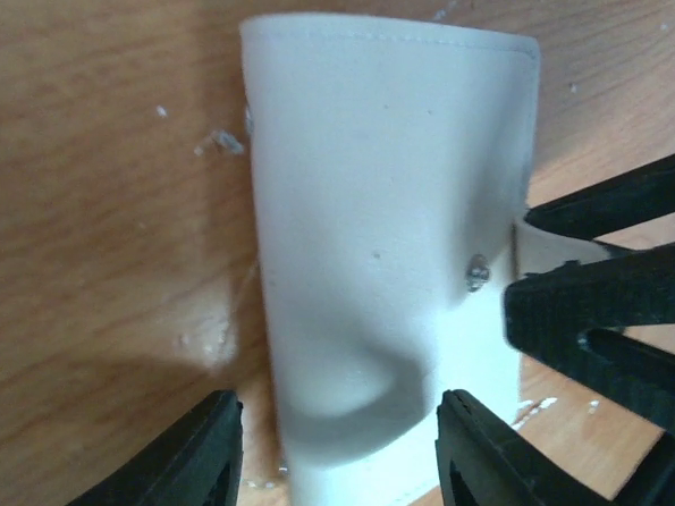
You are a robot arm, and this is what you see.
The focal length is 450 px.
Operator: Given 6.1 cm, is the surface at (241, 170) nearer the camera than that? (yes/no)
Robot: no
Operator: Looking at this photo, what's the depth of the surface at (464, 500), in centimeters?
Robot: 8.2 cm
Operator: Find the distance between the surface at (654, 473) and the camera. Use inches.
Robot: 10.5 in
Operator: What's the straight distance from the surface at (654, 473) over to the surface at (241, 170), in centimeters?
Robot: 31.3 cm
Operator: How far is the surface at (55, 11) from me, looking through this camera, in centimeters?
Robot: 6.7 cm
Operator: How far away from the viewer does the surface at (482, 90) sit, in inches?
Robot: 3.8 in
